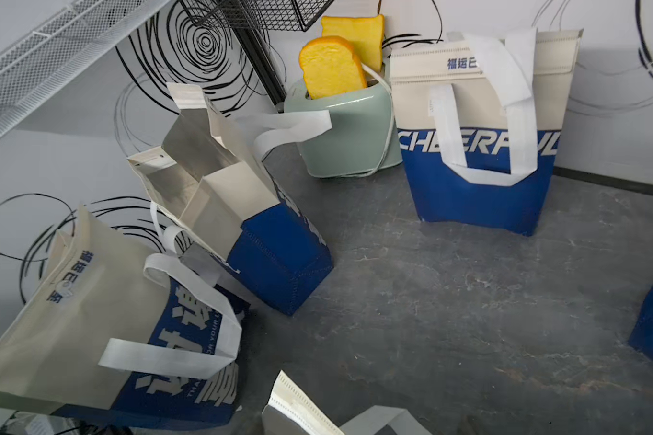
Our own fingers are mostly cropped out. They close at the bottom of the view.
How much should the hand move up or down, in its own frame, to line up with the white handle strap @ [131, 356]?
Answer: 6.1in down
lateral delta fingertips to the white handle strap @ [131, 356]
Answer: 9.5in to the left
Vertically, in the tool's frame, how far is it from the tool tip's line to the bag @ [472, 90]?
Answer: 2.9in up
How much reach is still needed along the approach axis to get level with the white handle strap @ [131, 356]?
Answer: about 7.4in
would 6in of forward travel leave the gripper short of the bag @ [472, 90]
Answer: yes
